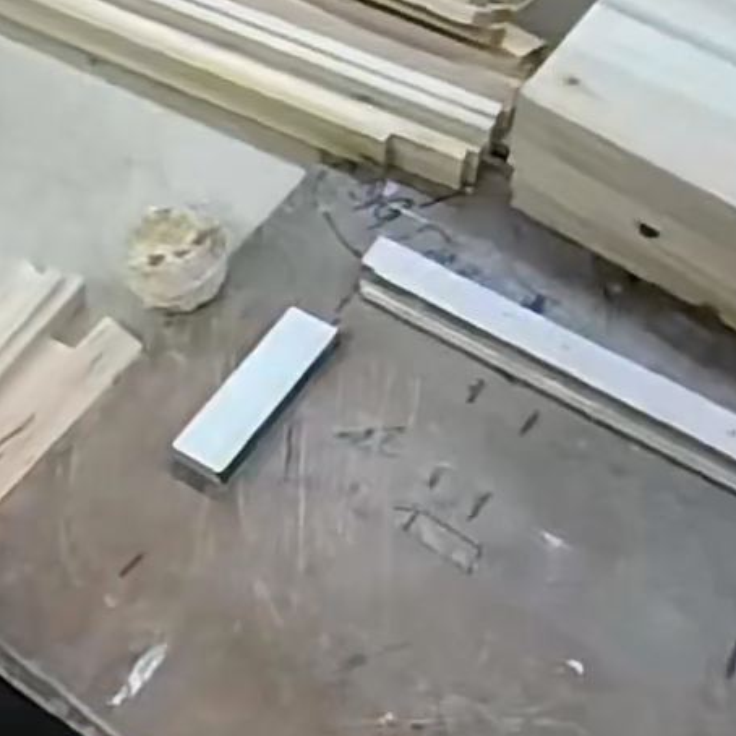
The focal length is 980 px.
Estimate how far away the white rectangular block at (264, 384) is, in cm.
53.9
